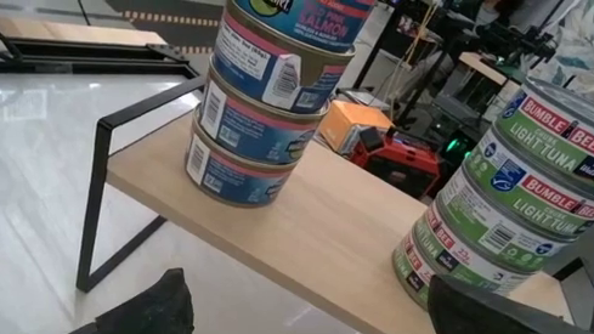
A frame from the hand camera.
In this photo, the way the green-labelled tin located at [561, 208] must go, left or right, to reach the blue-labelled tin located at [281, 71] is left.
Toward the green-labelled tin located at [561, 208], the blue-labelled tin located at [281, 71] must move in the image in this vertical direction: down.
